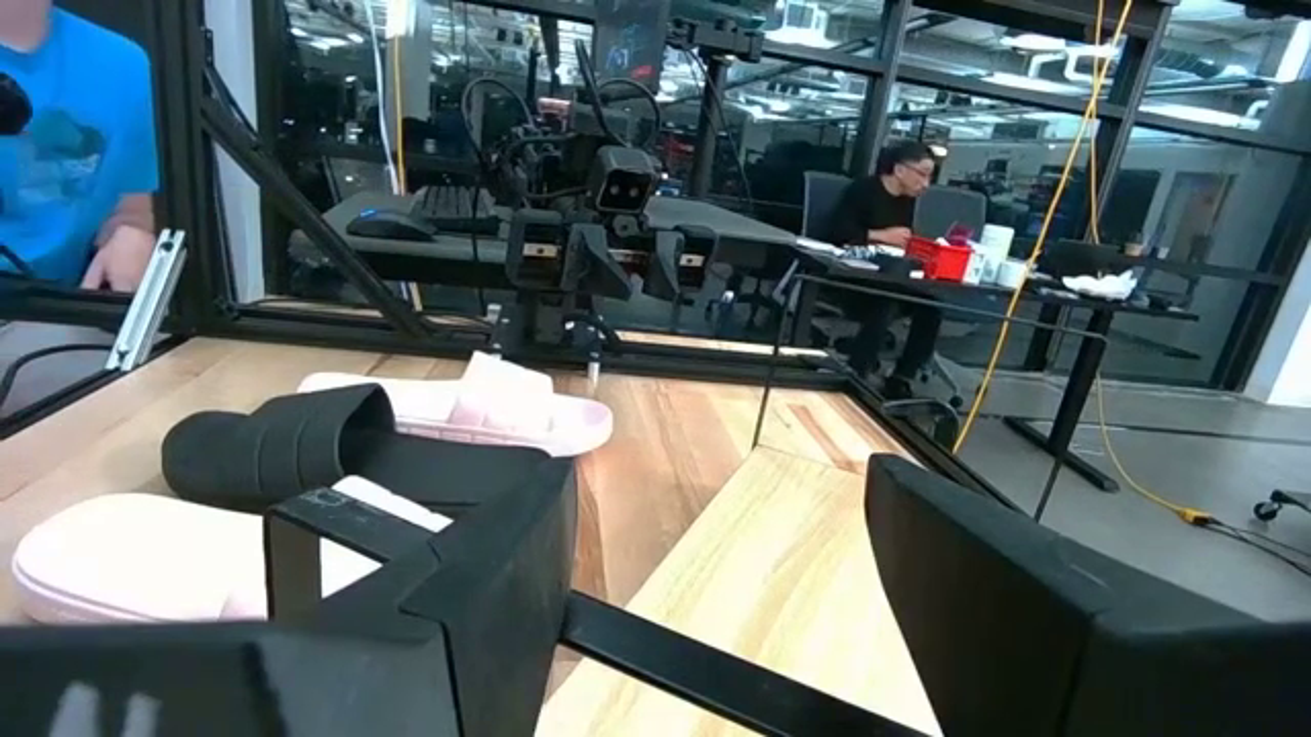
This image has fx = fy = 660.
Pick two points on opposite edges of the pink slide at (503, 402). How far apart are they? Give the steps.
True size ~ 28.4 cm
Endpoints: (309, 374), (612, 418)
Size in the image = sqrt((612 - 309)**2 + (418 - 374)**2) = 306 px
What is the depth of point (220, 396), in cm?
56.0
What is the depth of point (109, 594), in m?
0.314
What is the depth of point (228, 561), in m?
0.344
